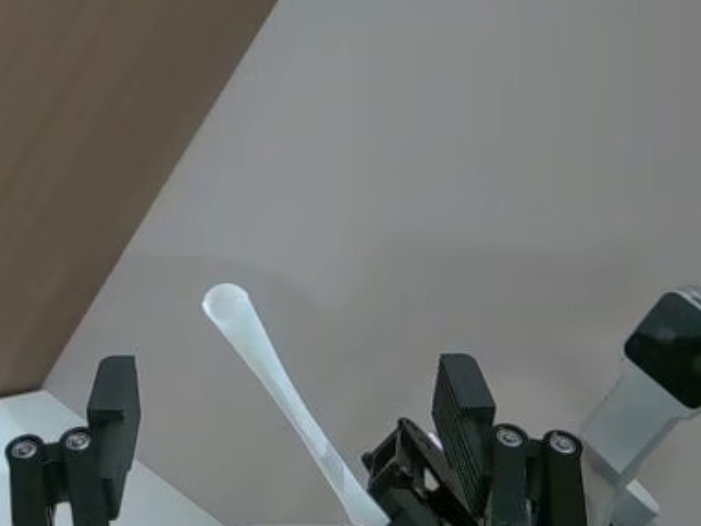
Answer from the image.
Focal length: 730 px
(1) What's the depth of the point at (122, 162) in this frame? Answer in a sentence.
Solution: Looking through the camera, the point at (122, 162) is about 70.1 centimeters away.
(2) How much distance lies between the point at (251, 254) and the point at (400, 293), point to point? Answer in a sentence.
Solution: The 3D distance between the point at (251, 254) and the point at (400, 293) comes to 17.2 centimeters.
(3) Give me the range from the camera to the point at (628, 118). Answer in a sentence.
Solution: The camera's distance to the point at (628, 118) comes out to 77.8 centimeters.
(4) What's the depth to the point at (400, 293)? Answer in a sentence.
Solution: The point at (400, 293) sits 80.6 centimeters from the camera.
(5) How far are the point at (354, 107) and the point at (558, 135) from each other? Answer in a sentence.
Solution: The Euclidean distance from the point at (354, 107) to the point at (558, 135) measures 21.8 centimeters.
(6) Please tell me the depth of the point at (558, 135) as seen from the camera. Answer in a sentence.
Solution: The camera sees the point at (558, 135) at a depth of 78.7 centimeters.
